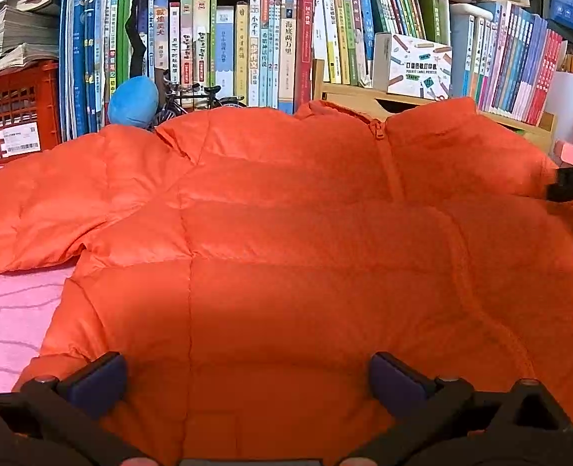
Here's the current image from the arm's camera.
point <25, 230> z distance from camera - 7.7 in.
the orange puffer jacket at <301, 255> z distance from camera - 7.3 in.
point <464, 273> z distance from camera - 7.5 in.
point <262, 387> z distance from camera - 5.0 in.
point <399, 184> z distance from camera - 11.6 in.
